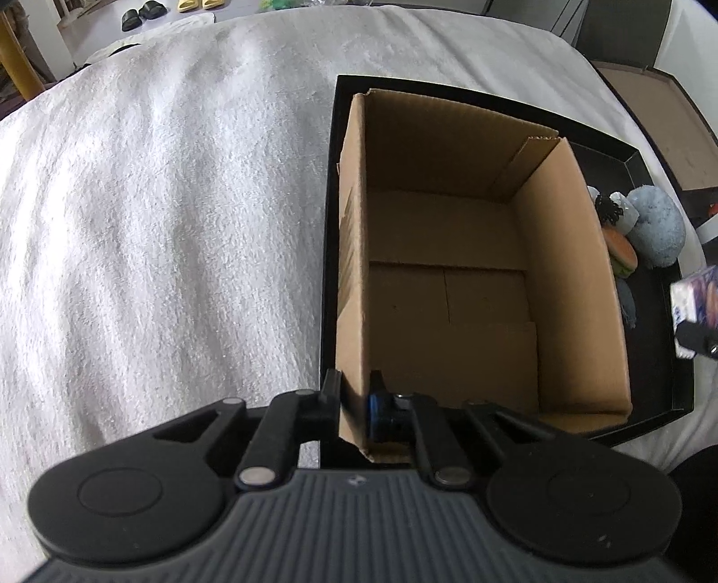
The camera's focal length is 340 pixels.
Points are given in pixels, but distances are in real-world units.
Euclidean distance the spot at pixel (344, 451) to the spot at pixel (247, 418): 11.3 centimeters
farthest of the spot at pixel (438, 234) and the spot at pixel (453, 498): The spot at pixel (438, 234)
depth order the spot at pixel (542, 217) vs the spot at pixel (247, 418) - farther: The spot at pixel (542, 217)
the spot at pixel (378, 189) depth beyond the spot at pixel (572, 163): 6.7 centimeters
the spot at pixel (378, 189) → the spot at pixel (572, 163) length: 13.6 centimeters
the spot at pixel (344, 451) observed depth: 18.3 centimeters
